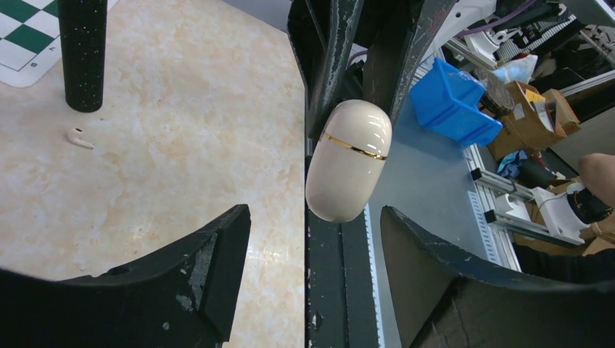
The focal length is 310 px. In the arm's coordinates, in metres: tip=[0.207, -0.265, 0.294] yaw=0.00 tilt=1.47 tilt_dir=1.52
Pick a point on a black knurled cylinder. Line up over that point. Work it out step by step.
Black knurled cylinder: pixel (88, 48)
Going straight down, the gripper lands at: (196, 312)
Gap right in the image ≈ -0.178 m
Gap up in the image ≈ 0.224 m
Image right, in the arm's axes = (cos(yaw), sin(yaw)) = (cos(0.00), sin(0.00)) = (1.000, 0.000)
Image up, in the arm's axes = (-sin(yaw), cos(yaw)) = (0.000, 1.000)
Move = gap right × image right + gap up × image up = -0.178 × (1.000, 0.000) + 0.224 × (0.000, 1.000) = (-0.178, 0.224) m
Goal = tip + move = (0.207, -0.265) + (-0.178, 0.224) = (0.029, -0.041) m
Length of the move = √((-0.178)² + 0.224²) = 0.286 m
Lined up to begin with (within 0.02 m)? 0.286 ≥ 0.02, so no
